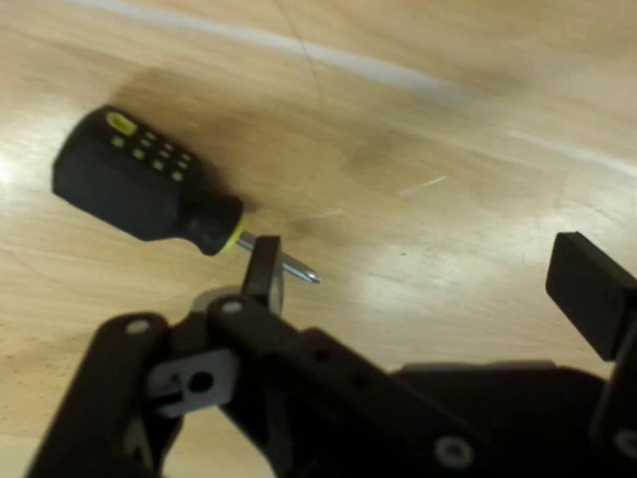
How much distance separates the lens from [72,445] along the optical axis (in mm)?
77

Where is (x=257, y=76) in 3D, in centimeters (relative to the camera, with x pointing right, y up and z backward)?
(-2.0, 5.5, -16.6)

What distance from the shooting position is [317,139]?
179mm

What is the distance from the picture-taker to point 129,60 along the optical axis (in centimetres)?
16.2

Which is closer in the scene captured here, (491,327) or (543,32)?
(543,32)

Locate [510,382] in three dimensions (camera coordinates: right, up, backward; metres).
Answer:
(0.035, -0.027, -0.088)

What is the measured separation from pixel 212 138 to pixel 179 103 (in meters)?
0.02

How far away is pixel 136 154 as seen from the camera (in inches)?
5.97

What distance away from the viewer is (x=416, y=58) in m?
0.16

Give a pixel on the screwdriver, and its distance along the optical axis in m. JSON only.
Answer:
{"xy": [131, 179], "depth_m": 0.150}

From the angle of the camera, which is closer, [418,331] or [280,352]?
[280,352]

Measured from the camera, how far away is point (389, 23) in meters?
0.16

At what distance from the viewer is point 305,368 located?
0.09 metres

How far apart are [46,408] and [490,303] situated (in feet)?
0.75

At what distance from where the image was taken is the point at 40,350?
235mm

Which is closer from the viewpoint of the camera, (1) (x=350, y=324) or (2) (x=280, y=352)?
(2) (x=280, y=352)

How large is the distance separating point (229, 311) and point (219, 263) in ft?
0.33
